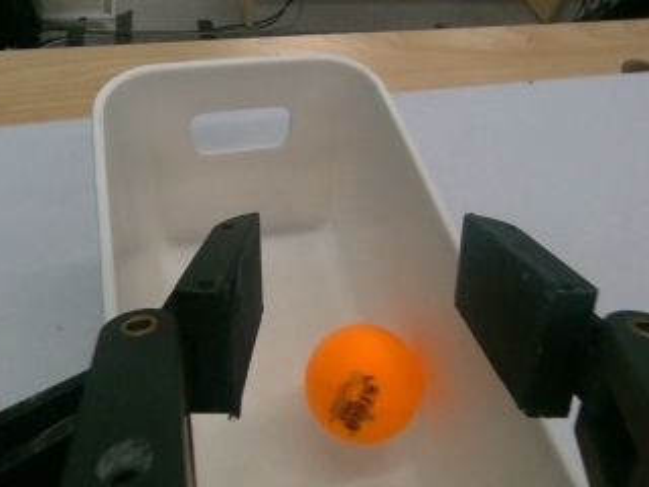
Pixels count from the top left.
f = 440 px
Input: Between the point at (465, 31) and the small ball at (364, 382), which is at greater depth?
Output: point at (465, 31)
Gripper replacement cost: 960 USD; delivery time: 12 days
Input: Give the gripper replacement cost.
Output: 960 USD
Input: between the point at (114, 400) and the white bin at (138, 143) which is further from camera
Output: white bin at (138, 143)
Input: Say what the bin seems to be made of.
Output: White plastic
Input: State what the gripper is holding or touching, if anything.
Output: The gripper isn't holding anything.
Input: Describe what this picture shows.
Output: An open two-jawed black gripper is positioned over a white bin with an orange ball inside, on a pale surface with a wooden edge.
